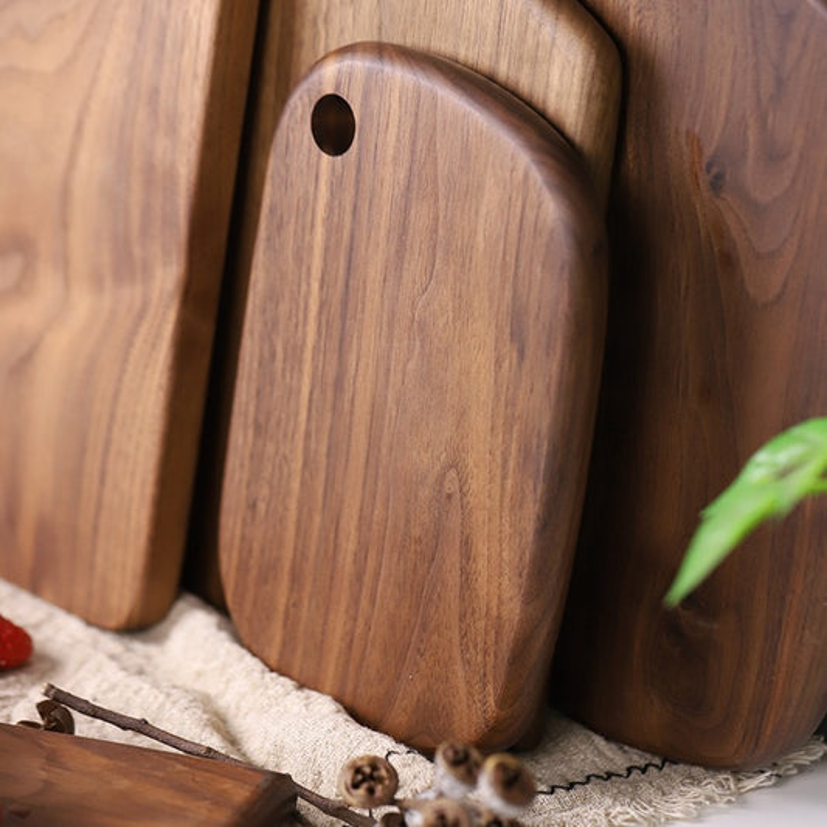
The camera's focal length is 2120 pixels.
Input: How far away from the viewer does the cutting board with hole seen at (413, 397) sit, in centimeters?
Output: The distance between the lens and the cutting board with hole seen at (413, 397) is 78.0 cm.
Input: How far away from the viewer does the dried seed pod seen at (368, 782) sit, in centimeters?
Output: The distance between the lens and the dried seed pod seen at (368, 782) is 66.1 cm.
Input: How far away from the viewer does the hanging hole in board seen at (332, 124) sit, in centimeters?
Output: The distance between the lens and the hanging hole in board seen at (332, 124) is 80.6 cm.
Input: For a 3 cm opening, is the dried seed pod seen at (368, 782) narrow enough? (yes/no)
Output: Yes.
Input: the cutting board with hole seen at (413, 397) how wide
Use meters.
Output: The breadth of the cutting board with hole seen at (413, 397) is about 0.130 m.
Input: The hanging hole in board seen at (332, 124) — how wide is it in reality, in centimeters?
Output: The hanging hole in board seen at (332, 124) has a width of 2.3 cm.
